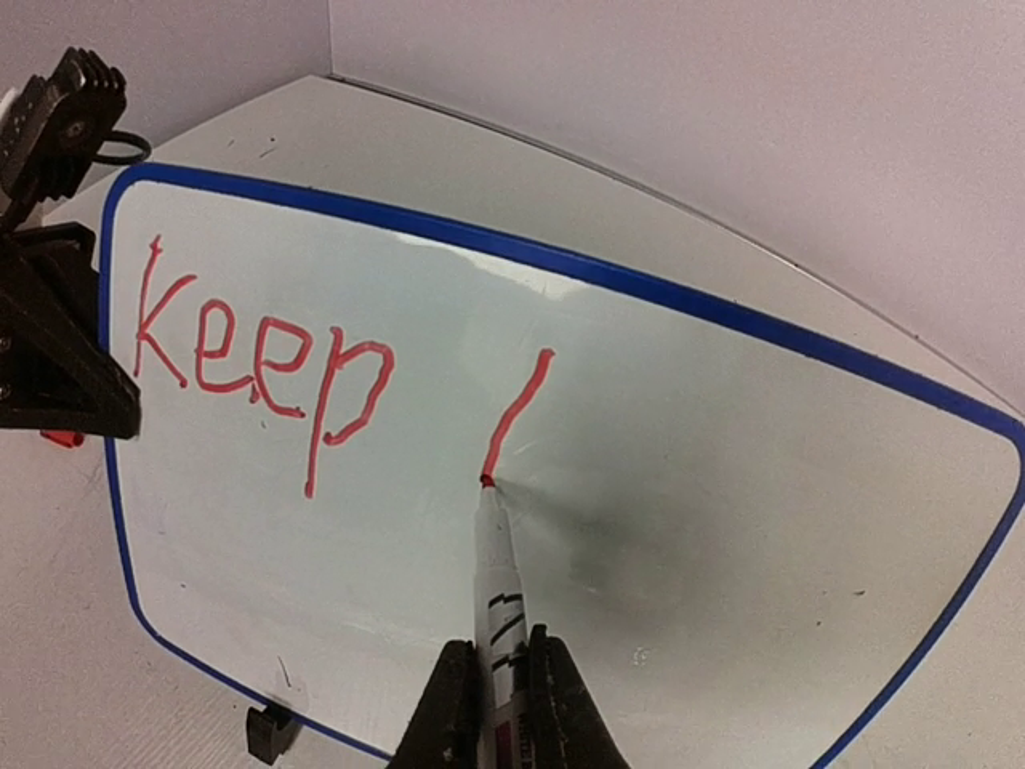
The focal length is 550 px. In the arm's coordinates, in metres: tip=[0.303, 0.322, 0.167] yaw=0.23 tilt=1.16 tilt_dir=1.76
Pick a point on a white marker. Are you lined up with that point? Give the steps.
White marker: pixel (503, 748)
Spot straight below the gripper: (513, 662)
Error right in the picture ≈ -0.003 m
Error up in the picture ≈ -0.017 m
Picture right, in the arm's axes = (cos(yaw), sin(yaw)) = (cos(0.23), sin(0.23)) = (0.974, 0.228)
Picture up, in the arm's axes = (-sin(yaw), cos(yaw)) = (-0.228, 0.974)
Move = error right * picture right + error up * picture up = -0.003 * (0.974, 0.228) + (-0.017) * (-0.228, 0.974) = (0.001, -0.017) m
Goal = tip + move = (0.303, 0.322) + (0.001, -0.017) = (0.304, 0.305) m
Distance to move = sqrt(0.001^2 + (-0.017)^2) = 0.017 m
Lined up (within 0.02 m)? 0.017 < 0.02, so yes
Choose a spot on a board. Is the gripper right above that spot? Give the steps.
Board: pixel (731, 487)
Spot straight below the gripper: (513, 662)
Error right in the picture ≈ 0.056 m
Error up in the picture ≈ 0.041 m
Picture right, in the arm's axes = (cos(yaw), sin(yaw)) = (cos(0.23), sin(0.23)) = (0.974, 0.228)
Picture up, in the arm's axes = (-sin(yaw), cos(yaw)) = (-0.228, 0.974)
Move = error right * picture right + error up * picture up = 0.056 * (0.974, 0.228) + 0.041 * (-0.228, 0.974) = (0.045, 0.053) m
Goal = tip + move = (0.303, 0.322) + (0.045, 0.053) = (0.348, 0.375) m
Distance to move = sqrt(0.045^2 + 0.053^2) = 0.070 m
Lined up (within 0.02 m)? 0.070 >= 0.02, so no
